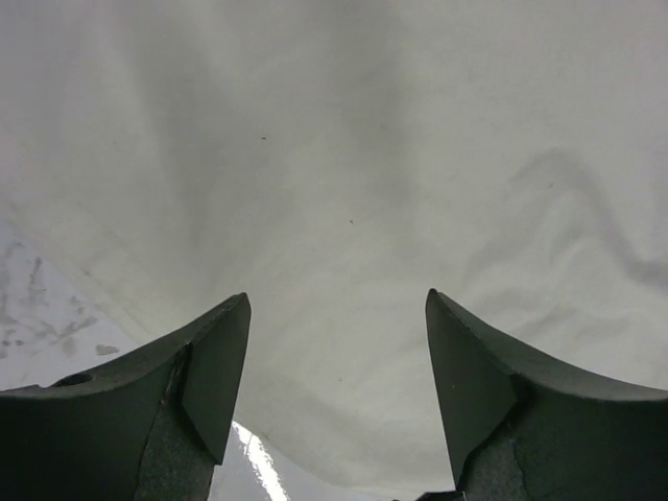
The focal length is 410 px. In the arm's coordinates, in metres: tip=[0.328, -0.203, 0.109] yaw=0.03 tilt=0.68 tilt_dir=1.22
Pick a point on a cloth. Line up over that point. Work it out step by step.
Cloth: pixel (328, 159)
Spot straight below the gripper: (293, 249)
Error right in the image ≈ 0.019 m
Error up in the image ≈ 0.048 m
Image right, in the arm's axes = (cos(yaw), sin(yaw)) = (cos(0.03), sin(0.03)) = (1.000, 0.030)
Image up, in the arm's axes = (-sin(yaw), cos(yaw)) = (-0.030, 1.000)
Move = error right × image right + error up × image up = 0.019 × (1.000, 0.030) + 0.048 × (-0.030, 1.000) = (0.018, 0.049) m
Goal = tip + move = (0.328, -0.203) + (0.018, 0.049) = (0.346, -0.154) m
Length of the move = √(0.018² + 0.049²) = 0.052 m
Lined up to begin with (within 0.02 m)? 0.052 ≥ 0.02, so no
